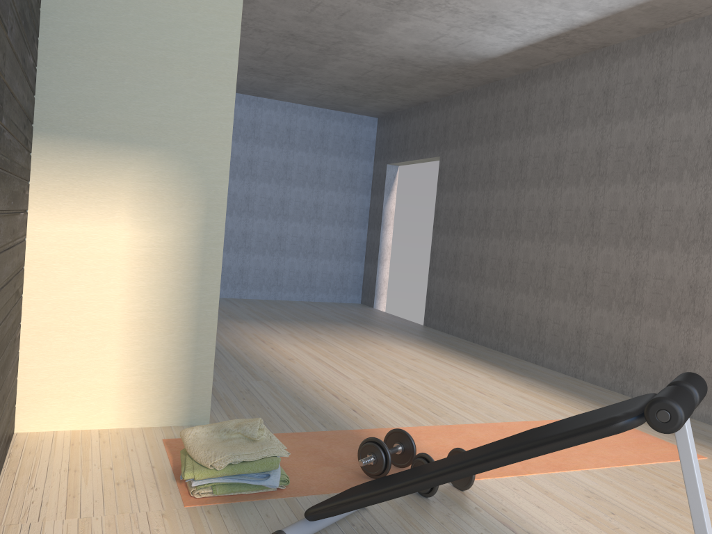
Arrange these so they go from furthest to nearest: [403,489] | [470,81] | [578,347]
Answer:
[470,81], [578,347], [403,489]

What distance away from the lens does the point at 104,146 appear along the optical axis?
2.85 metres

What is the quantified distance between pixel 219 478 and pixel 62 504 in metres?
0.54

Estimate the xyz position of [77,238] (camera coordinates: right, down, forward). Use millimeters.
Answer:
(-1283, -133, 2840)

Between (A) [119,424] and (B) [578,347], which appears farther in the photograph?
(B) [578,347]

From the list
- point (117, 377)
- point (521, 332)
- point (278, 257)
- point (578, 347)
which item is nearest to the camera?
point (117, 377)

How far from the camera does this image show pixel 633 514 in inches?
99.5

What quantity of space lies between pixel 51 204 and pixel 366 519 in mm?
1930

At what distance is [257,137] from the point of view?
8422 mm

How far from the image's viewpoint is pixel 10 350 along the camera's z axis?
2.40 meters

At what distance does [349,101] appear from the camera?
8.16m

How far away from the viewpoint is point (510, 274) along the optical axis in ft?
19.9

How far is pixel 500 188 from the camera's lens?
6.30m

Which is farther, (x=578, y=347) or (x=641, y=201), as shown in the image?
(x=578, y=347)

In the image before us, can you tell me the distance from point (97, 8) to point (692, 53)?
3894 millimetres

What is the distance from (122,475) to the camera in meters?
2.46

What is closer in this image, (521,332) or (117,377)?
(117,377)

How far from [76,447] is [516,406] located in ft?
8.78

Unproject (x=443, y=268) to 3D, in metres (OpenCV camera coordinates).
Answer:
(1.02, 0.01, 7.20)

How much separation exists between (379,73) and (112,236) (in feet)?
14.4

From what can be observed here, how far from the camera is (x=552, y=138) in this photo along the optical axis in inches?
222

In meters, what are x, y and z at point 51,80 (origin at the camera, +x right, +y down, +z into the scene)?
(-1.36, -0.83, 2.74)

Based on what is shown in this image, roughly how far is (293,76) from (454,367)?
12.8 feet
